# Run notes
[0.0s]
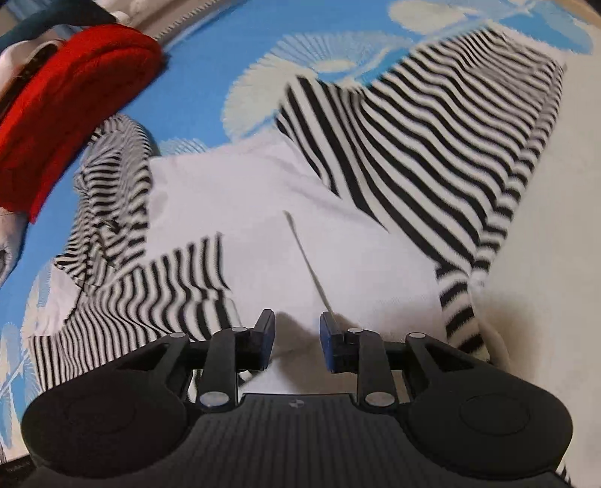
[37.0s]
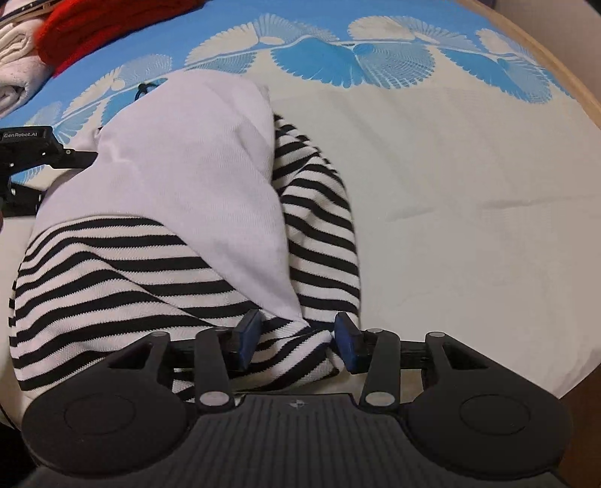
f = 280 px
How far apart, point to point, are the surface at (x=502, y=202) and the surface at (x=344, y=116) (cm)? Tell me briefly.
It comes to 18.4 centimetres.

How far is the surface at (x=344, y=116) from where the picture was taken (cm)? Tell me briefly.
Approximately 27.1 centimetres.

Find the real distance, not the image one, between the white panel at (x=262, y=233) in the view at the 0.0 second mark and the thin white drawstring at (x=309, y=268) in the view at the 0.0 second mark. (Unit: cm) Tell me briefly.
Somewhere around 5.1 centimetres.

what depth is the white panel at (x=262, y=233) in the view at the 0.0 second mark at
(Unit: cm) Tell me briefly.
Around 21.7 centimetres.

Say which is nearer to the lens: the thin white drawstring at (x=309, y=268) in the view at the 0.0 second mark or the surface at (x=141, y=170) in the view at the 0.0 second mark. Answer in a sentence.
Pretty sure it's the thin white drawstring at (x=309, y=268) in the view at the 0.0 second mark.

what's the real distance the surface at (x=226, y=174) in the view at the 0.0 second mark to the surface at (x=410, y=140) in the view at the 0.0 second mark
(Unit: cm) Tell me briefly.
Approximately 17.1 centimetres.

